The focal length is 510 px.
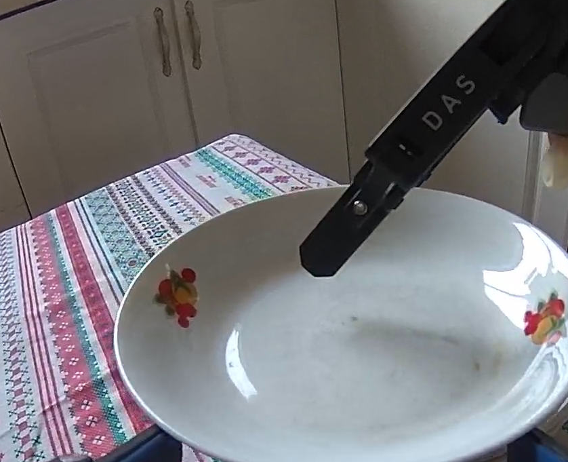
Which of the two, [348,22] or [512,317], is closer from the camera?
[512,317]

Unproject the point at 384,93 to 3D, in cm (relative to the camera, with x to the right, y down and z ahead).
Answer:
(20.8, -30.0, 104.7)

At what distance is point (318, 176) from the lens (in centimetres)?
44.4

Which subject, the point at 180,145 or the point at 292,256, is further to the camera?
the point at 180,145

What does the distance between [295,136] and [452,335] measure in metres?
1.02

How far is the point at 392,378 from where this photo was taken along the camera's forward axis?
168 mm

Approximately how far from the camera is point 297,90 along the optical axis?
3.670ft

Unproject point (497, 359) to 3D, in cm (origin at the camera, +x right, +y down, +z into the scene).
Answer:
(7.5, 4.5, 16.3)

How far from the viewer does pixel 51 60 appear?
2.748 ft

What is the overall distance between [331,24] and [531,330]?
3.474ft

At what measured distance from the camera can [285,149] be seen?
1.17 metres

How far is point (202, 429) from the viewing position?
13.3cm

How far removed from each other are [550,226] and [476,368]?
714mm

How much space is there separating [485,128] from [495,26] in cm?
75.8

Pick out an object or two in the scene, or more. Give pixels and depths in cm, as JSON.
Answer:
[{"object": "white plate", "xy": [352, 351], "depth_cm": 18.5}]

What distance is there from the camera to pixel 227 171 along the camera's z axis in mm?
485

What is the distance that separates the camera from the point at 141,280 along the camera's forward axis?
0.638 feet

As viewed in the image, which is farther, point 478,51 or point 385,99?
point 385,99
